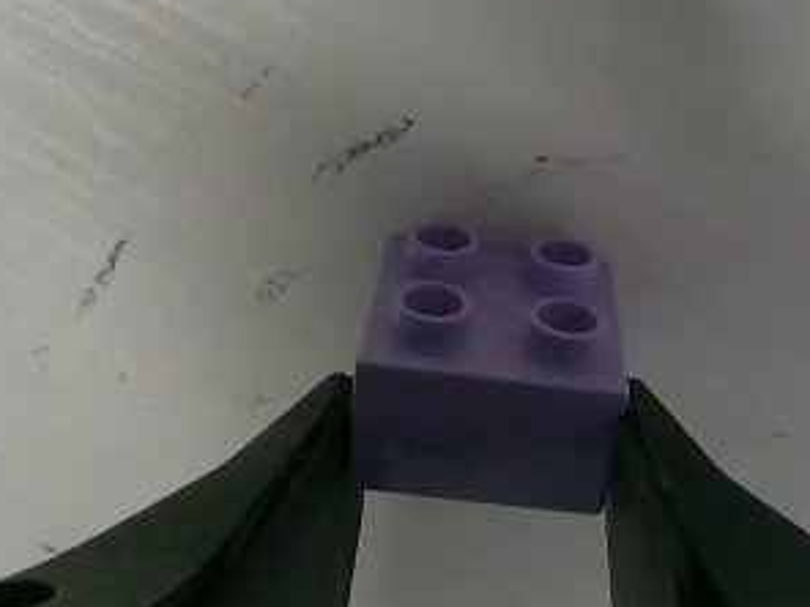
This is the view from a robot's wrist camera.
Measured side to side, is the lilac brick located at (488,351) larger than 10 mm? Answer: yes
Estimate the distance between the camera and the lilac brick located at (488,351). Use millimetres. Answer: Around 126 mm.
